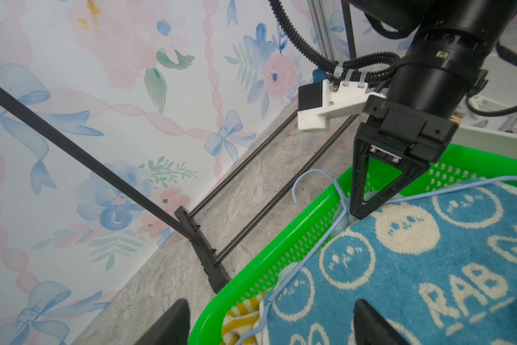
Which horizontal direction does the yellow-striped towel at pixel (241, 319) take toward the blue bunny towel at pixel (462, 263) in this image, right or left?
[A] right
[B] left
A
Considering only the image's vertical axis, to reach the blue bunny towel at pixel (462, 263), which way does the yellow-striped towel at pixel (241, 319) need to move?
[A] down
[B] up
B
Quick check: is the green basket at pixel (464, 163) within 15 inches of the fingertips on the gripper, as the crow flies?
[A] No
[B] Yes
B
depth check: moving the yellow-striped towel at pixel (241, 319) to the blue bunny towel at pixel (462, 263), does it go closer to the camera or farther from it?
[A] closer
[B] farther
A
